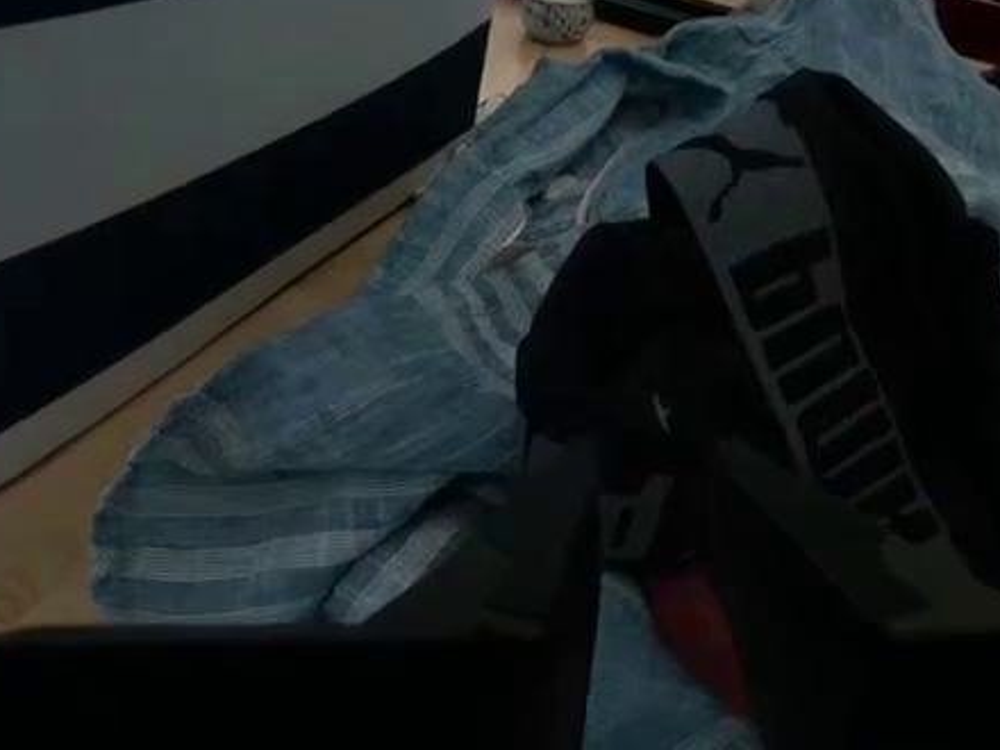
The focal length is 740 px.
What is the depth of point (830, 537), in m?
0.074
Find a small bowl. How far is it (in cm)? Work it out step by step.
Position in the image: (557, 12)
Edges: (523, 12), (594, 12)
Apparent size = 594 - 523 = 71 px
True size ~ 5.8 cm
Depth = focal length * true size / apparent size = 740 * 5.8 / 71 = 60.5 cm
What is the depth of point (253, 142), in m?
0.263
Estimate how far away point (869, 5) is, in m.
0.313
